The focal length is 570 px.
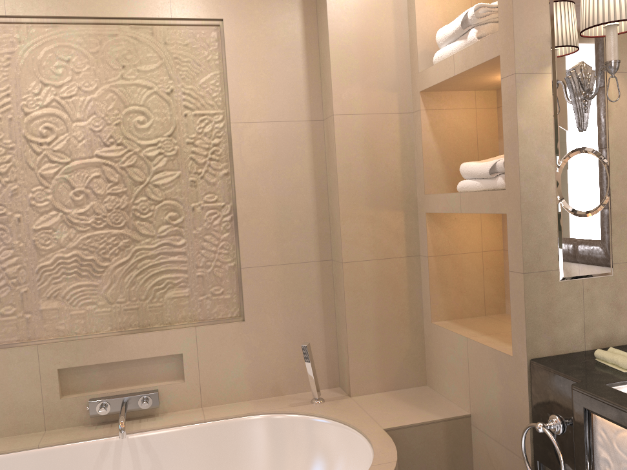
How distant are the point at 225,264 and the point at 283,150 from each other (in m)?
0.57

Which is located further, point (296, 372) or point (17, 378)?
point (296, 372)

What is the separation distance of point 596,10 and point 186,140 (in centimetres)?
161

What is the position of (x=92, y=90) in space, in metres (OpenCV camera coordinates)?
(-0.92, -0.60, 2.37)

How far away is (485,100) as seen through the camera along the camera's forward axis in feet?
8.40

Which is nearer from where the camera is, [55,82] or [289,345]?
[55,82]

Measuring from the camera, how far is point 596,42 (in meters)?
1.89

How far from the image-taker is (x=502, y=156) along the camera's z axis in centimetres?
220

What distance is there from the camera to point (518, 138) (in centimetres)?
184

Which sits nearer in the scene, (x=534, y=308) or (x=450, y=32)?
(x=534, y=308)

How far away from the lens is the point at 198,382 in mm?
2510

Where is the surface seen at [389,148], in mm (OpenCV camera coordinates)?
(333, -381, 2534)

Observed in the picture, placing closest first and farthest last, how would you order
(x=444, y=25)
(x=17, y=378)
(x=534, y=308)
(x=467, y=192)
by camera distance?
(x=534, y=308)
(x=467, y=192)
(x=17, y=378)
(x=444, y=25)

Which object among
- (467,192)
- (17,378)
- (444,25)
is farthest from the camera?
(444,25)

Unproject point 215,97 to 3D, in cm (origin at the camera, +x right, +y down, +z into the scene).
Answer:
(-43, -60, 250)

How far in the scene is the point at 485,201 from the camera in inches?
80.5

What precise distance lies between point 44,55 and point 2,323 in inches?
43.6

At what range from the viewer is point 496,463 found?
2.11 metres

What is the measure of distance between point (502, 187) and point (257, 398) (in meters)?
1.40

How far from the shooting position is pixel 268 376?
102 inches

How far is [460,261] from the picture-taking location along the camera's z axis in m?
2.56

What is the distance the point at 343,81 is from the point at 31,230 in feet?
4.72

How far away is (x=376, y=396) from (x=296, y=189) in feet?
3.23
